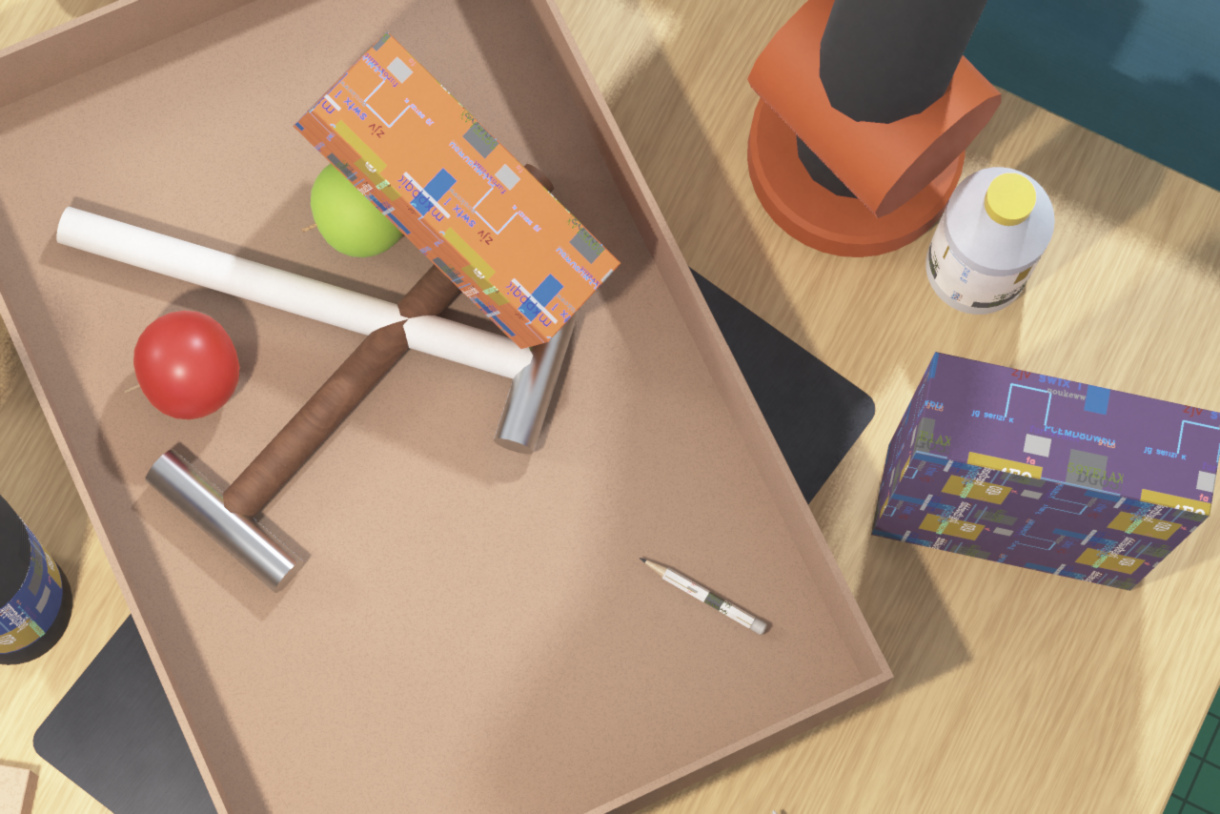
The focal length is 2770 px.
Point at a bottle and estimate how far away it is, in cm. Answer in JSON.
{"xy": [989, 240], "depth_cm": 170.4}
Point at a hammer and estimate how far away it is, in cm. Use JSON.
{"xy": [339, 312], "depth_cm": 176.8}
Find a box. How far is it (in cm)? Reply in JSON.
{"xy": [457, 193], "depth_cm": 168.4}
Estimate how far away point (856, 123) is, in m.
1.669
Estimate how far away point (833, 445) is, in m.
1.781
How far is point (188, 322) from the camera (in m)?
1.723
